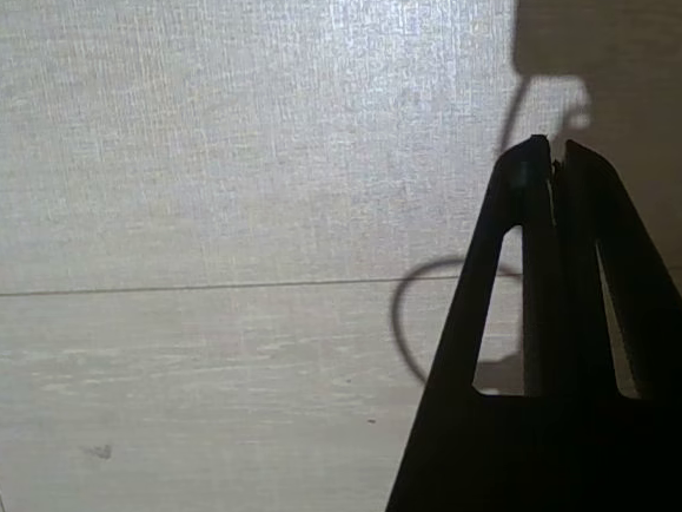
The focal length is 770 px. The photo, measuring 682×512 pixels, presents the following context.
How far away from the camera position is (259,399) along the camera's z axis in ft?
1.81

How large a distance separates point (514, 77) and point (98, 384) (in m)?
0.35

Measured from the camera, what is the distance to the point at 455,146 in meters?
0.46

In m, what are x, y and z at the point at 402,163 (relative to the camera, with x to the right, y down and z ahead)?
(0.039, -0.057, 0.467)

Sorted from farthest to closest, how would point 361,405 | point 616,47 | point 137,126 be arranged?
point 361,405 > point 137,126 > point 616,47

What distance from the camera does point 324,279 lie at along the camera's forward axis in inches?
19.97

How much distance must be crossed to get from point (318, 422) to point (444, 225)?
171 mm

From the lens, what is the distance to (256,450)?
569 mm

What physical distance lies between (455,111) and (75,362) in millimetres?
313

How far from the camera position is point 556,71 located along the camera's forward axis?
0.43 meters

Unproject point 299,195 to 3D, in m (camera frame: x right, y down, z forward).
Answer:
(-0.023, -0.039, 0.488)

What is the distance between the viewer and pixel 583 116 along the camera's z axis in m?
0.43

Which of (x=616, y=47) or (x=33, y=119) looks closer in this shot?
(x=616, y=47)

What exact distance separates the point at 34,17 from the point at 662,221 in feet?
1.29

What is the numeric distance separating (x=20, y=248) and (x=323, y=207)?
0.20 m

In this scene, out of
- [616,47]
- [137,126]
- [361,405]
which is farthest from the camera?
[361,405]

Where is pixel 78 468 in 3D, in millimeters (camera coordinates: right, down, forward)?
(-182, 150, 604)

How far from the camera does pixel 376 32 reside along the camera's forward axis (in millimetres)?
440

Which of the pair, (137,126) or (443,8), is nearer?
(443,8)

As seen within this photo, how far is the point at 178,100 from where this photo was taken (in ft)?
1.57

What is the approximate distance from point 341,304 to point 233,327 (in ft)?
0.24

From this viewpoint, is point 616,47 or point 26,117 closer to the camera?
point 616,47

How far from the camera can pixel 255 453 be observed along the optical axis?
22.45 inches
